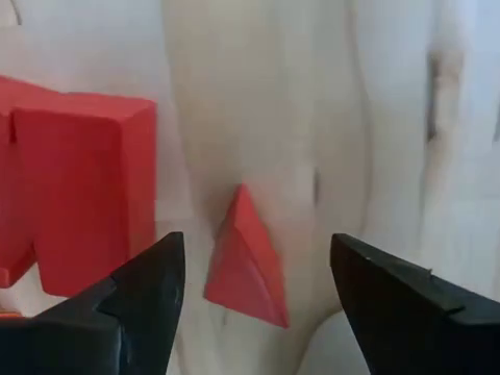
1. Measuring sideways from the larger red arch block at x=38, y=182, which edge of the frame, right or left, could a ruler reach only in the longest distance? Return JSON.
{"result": "right"}
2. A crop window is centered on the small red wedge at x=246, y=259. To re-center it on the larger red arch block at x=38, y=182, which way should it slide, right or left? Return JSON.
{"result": "left"}
